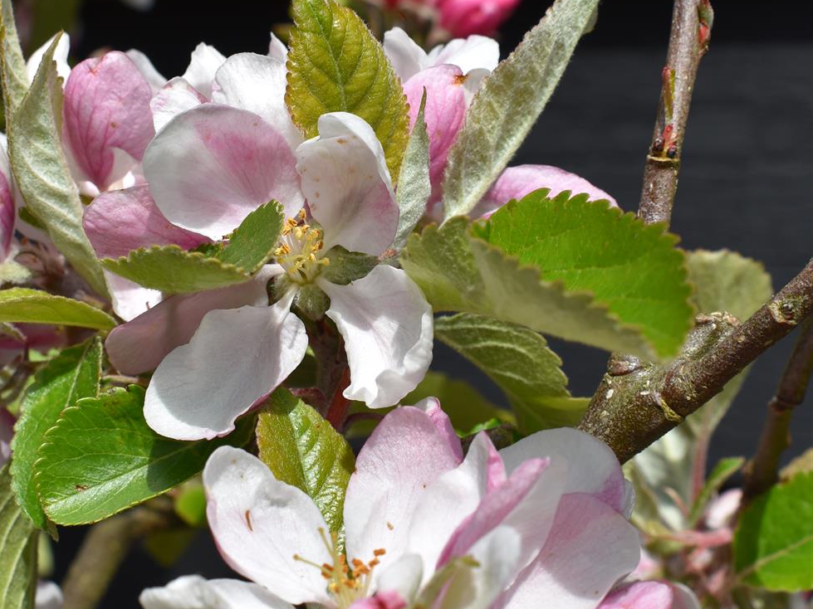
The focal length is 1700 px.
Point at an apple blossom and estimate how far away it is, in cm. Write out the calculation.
Pixel: (259, 309)
Edge pixels: (226, 432), (274, 62)
Size in pixels = sqrt((274 - 226)^2 + (432 - 62)^2) = 373 px
Physical size: about 4.9 cm
Depth = focal length * physical size / size in pixels = 1700 * 4.9 / 373 = 22.3 cm
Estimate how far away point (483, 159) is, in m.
0.227
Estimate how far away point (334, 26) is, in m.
0.220
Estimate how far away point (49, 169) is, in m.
0.228
